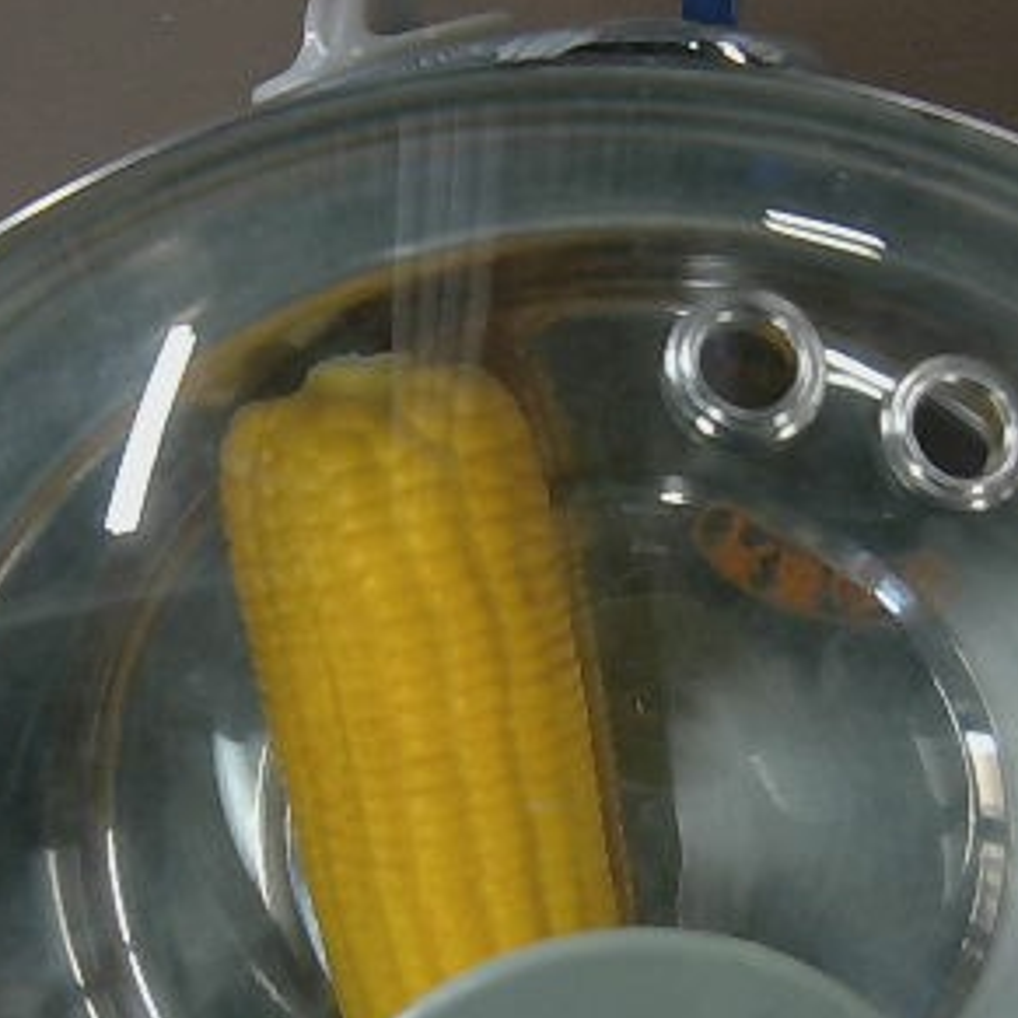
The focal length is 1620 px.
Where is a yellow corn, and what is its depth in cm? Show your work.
Position in the image: (400, 557)
Endpoints: (271, 720), (574, 648)
Span in the image = √((574 − 271)² + (720 − 648)²) = 311 px
Physical span ≈ 4.8 cm
Distance = focal length × physical span / span in the image = 1620 × 4.8 / 311 = 25.0 cm
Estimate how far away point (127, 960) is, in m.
0.245
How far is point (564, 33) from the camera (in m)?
0.293
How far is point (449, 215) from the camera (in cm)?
19.2
